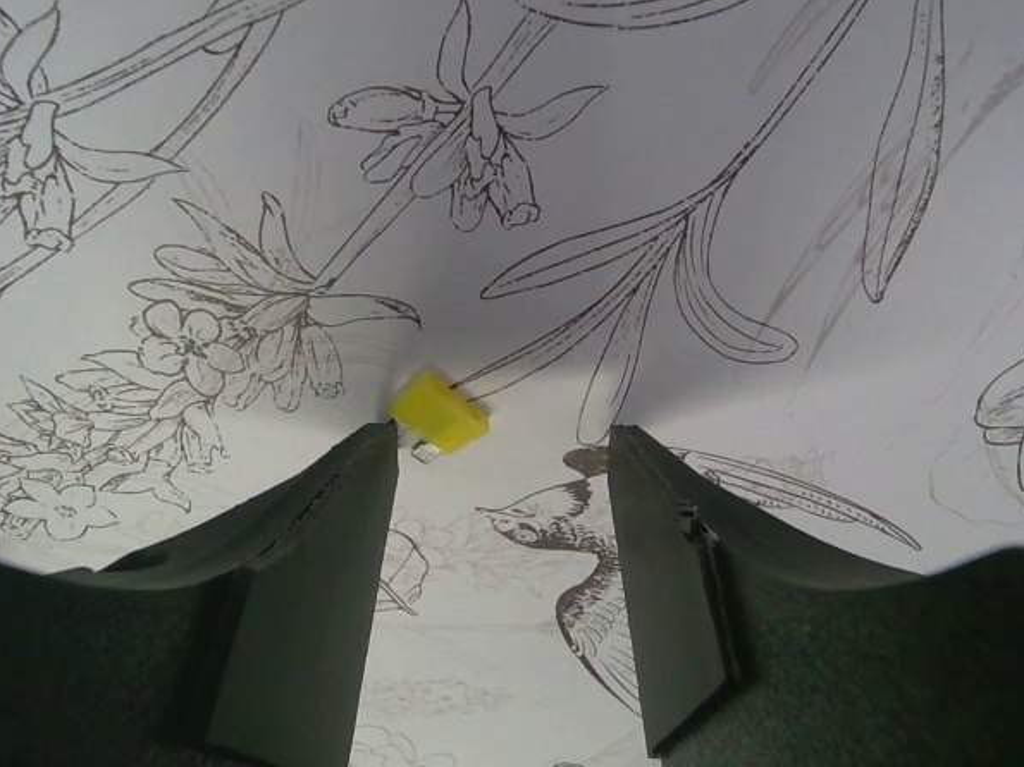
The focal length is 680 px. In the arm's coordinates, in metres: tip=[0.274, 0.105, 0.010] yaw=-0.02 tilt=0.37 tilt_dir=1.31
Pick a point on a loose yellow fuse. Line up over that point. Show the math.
Loose yellow fuse: at (437, 413)
Where the gripper would land: (486, 433)
Error right in the image ≈ -0.010 m
Error up in the image ≈ 0.007 m
Image right, in the arm's axes = (cos(yaw), sin(yaw)) = (cos(-0.02), sin(-0.02)) = (1.000, -0.020)
Image up, in the arm's axes = (-sin(yaw), cos(yaw)) = (0.020, 1.000)
Move = error right × image right + error up × image up = -0.010 × (1.000, -0.020) + 0.007 × (0.020, 1.000) = (-0.010, 0.007) m
Goal = tip + move = (0.274, 0.105) + (-0.010, 0.007) = (0.264, 0.112) m
Distance to move = √((-0.010)² + 0.007²) = 0.012 m
Already lined up (within 0.02 m)? 0.012 < 0.02, so yes
